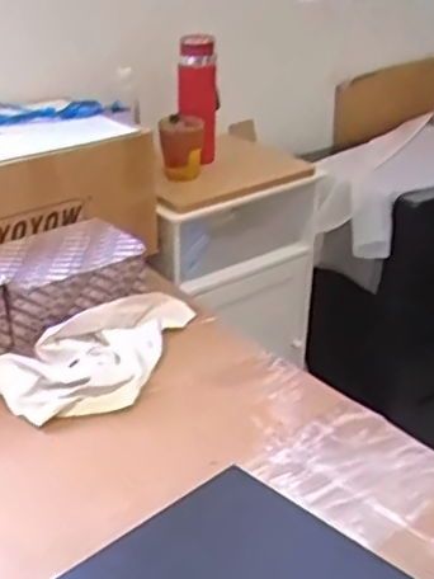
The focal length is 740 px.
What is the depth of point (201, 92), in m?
1.551
